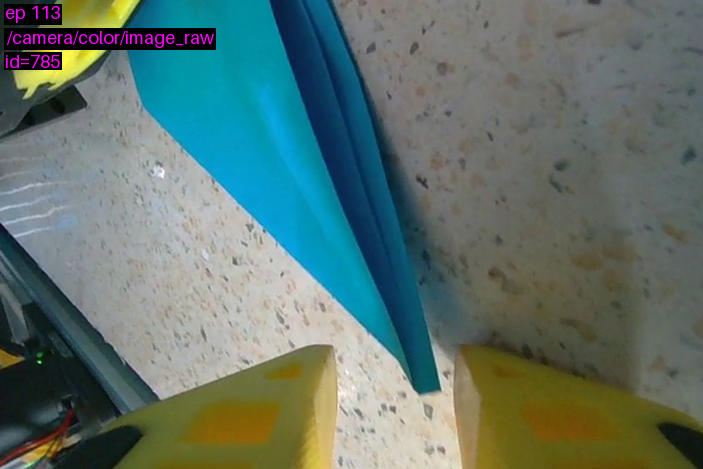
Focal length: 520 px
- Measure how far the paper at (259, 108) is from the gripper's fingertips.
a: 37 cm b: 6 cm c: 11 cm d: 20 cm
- b: 6 cm
